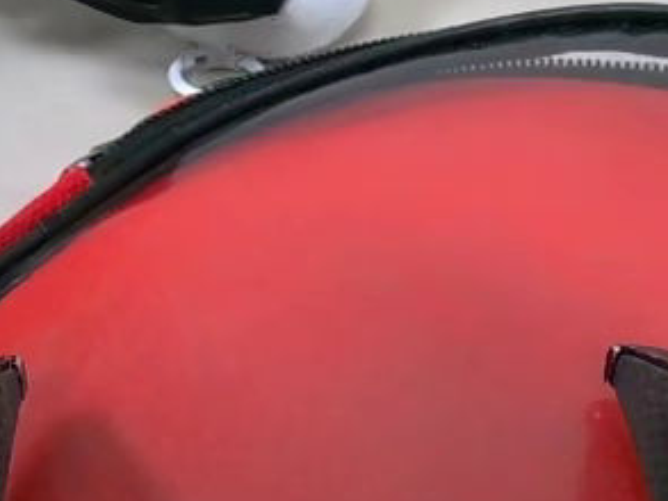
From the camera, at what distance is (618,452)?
0.102 m

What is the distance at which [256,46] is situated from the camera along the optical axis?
0.192 meters

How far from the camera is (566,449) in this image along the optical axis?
102mm

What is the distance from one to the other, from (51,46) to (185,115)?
8.1 cm

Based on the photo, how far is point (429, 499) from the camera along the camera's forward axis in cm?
9.8

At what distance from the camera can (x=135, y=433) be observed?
102mm

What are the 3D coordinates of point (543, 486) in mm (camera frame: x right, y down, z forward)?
(23, 26, 99)

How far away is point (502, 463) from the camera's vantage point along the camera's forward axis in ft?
0.331

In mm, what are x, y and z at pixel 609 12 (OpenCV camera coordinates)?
(46, -40, 162)

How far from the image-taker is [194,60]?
19.6cm

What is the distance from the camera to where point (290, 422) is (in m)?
0.103

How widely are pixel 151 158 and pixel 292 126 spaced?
0.072 ft

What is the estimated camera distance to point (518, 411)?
0.104 meters

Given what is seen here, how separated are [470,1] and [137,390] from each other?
0.141 meters

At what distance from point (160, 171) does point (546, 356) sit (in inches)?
2.39

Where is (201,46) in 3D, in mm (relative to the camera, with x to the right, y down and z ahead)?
(-29, -44, 198)
